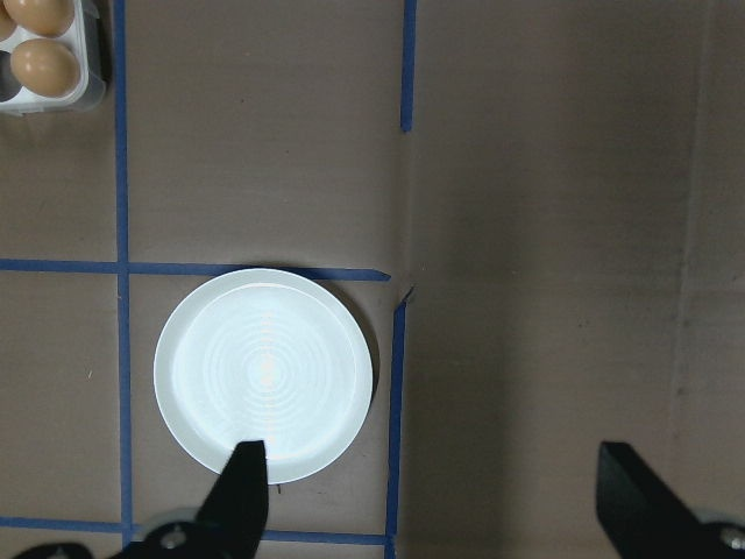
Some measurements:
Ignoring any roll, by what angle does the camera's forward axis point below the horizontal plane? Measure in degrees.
84°
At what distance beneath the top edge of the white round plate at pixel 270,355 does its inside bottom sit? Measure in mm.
11 mm
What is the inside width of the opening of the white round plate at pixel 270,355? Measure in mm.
170 mm
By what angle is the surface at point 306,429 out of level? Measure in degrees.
2°
